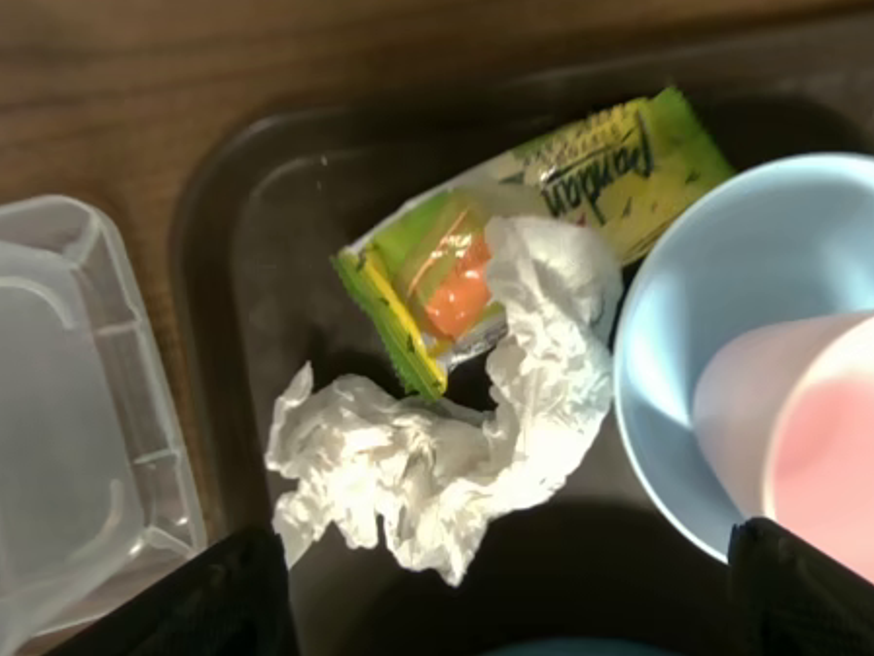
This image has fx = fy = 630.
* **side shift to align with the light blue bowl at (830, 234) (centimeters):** 10 right
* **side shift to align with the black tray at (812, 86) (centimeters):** 11 right
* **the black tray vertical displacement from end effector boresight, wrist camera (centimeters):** 5 up
